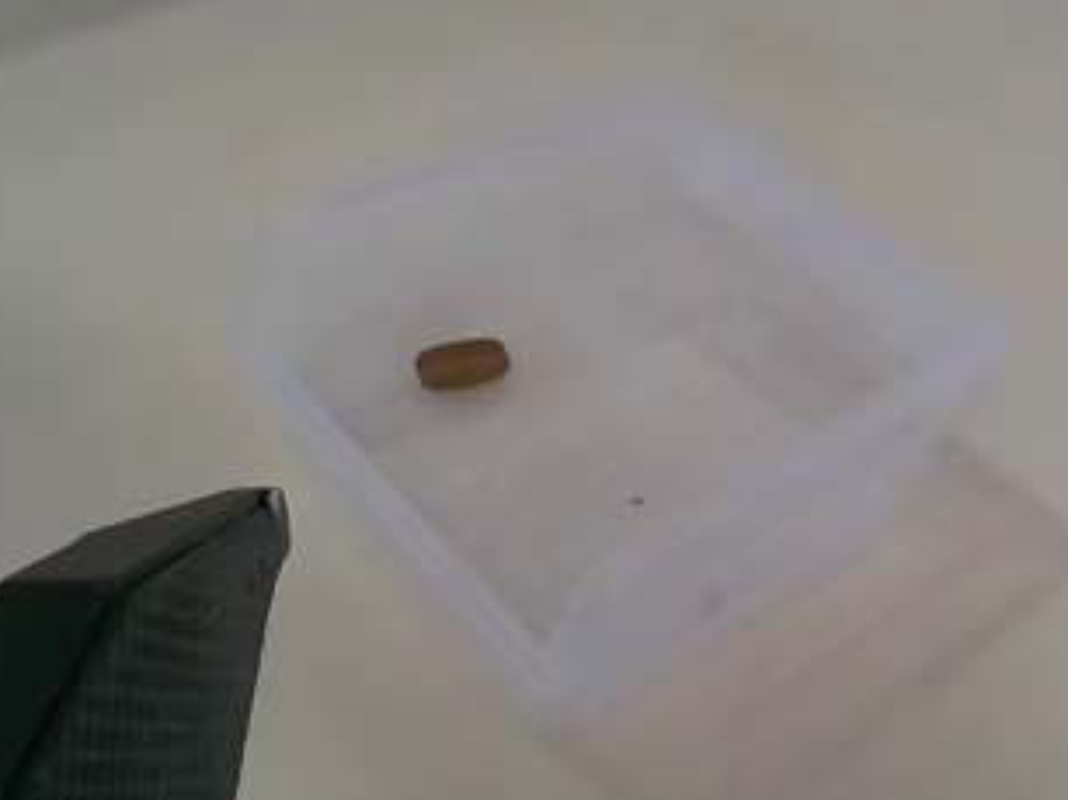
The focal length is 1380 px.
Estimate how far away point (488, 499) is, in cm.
25.8
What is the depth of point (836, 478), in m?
0.264
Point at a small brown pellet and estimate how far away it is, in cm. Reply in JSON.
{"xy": [467, 360], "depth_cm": 27.5}
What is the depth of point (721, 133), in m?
0.352
